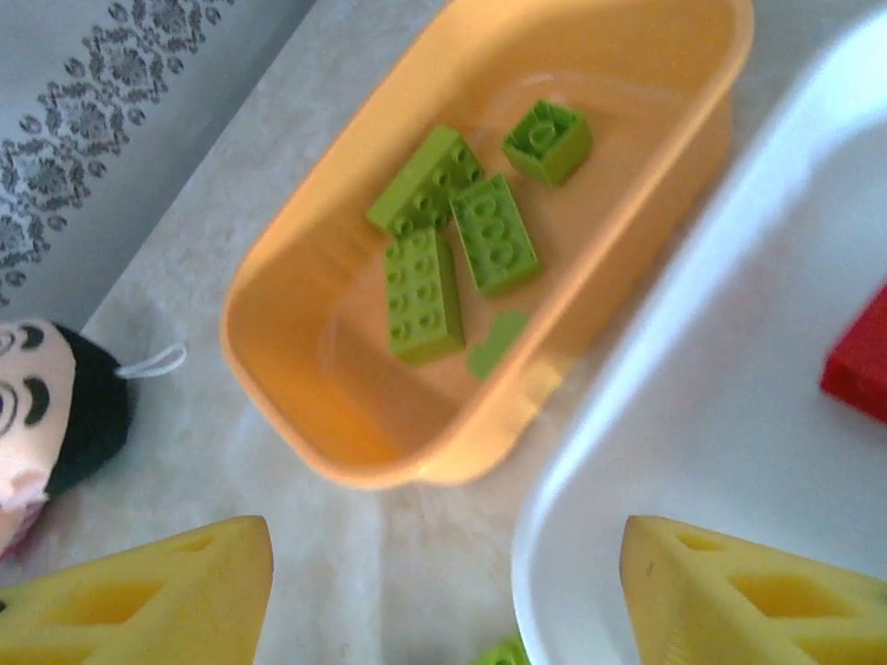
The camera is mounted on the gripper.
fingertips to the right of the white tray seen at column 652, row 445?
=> no
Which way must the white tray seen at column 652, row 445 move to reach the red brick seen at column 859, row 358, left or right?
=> right
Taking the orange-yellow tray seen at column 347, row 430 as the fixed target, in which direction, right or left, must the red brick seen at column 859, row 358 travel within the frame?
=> left
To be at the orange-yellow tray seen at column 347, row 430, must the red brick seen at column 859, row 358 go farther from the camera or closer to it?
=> farther
